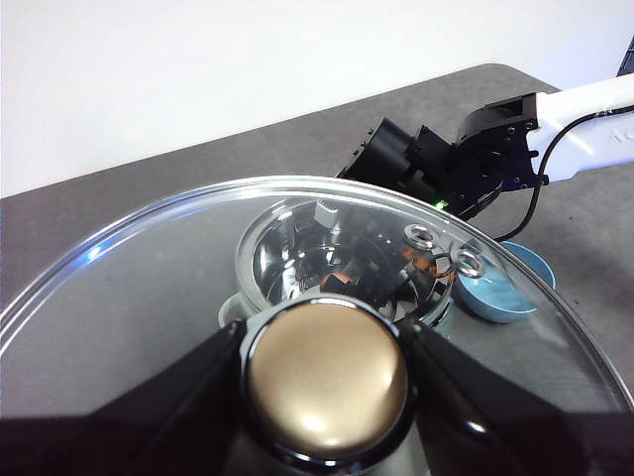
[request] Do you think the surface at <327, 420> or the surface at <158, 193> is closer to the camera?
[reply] the surface at <327, 420>
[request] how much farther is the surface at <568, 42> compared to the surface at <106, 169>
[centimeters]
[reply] approx. 45.6 centimeters
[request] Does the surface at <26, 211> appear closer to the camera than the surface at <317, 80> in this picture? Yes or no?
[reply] yes
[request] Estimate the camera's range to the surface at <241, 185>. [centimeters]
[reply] approx. 20.5 centimeters
